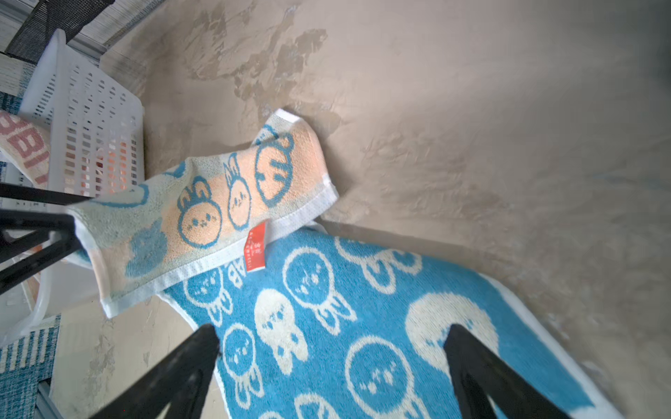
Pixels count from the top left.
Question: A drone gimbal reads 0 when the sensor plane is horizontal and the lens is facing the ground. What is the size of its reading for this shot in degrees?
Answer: 29 deg.

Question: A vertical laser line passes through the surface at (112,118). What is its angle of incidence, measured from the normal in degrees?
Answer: 74 deg.

